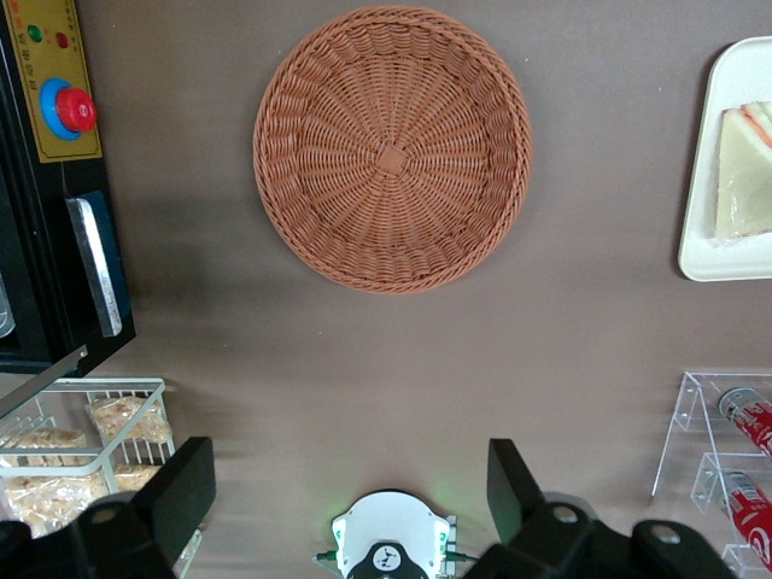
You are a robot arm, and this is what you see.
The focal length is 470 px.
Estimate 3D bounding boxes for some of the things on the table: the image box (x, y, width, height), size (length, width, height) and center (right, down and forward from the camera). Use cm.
round wicker basket: [253, 6, 278, 287], [28.3, 28.3, 5.9], [0.4, -14.2, 51.6] cm

